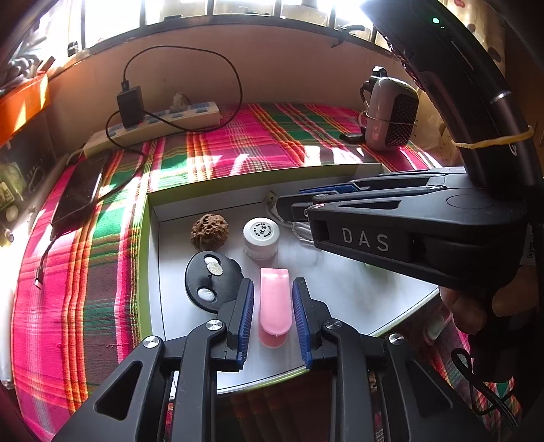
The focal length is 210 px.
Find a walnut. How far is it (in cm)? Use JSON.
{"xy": [210, 231], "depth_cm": 14.0}
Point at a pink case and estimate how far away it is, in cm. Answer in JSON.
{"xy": [274, 300], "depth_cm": 11.2}
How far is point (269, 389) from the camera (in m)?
0.100
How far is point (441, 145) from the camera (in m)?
0.539
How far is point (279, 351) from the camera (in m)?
0.115
